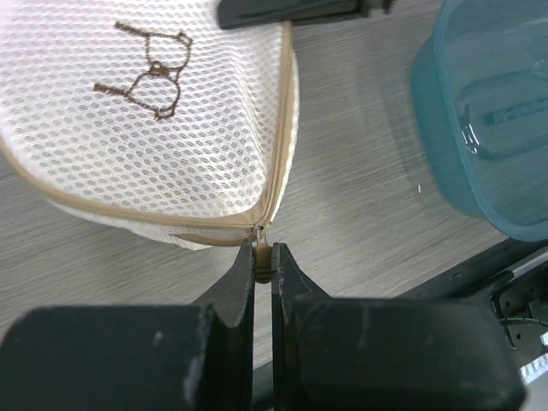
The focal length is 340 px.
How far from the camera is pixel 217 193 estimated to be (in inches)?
5.80

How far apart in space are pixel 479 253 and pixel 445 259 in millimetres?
50

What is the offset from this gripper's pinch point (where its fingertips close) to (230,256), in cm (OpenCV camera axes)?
(-3.6, 2.6, 15.4)

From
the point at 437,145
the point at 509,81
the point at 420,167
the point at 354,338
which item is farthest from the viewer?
the point at 509,81

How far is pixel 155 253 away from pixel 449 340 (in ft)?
0.921

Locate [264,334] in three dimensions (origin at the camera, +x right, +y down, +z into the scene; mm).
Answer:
(-10, 117, 308)

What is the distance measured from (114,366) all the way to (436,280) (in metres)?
0.394

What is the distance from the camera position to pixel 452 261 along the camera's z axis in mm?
373

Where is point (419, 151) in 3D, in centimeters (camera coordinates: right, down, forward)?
(16.0, -6.1, 36.9)

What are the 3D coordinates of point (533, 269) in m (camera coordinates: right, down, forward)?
(0.313, 0.075, 0.402)

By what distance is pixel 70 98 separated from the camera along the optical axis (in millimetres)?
147

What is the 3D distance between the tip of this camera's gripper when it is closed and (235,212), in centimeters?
2.1

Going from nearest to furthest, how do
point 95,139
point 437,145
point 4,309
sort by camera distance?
point 95,139, point 4,309, point 437,145

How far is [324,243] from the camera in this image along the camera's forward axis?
33.0cm

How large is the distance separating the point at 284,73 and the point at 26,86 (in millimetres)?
114

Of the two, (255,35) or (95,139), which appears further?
(255,35)

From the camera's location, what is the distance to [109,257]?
0.274 metres

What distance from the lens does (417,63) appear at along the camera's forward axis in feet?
1.116

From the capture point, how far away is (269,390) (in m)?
0.311

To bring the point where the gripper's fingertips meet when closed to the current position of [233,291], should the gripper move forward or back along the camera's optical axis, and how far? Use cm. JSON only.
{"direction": "back", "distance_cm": 6.0}

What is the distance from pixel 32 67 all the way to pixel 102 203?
0.068 metres

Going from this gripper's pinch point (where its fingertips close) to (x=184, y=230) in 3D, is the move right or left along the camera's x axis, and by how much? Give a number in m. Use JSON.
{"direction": "left", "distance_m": 0.035}

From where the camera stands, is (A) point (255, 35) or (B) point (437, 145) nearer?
(A) point (255, 35)

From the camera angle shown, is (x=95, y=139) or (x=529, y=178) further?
(x=529, y=178)

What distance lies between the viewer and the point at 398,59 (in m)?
0.368

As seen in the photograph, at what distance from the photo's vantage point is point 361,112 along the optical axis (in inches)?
13.79

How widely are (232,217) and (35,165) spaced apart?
0.085m
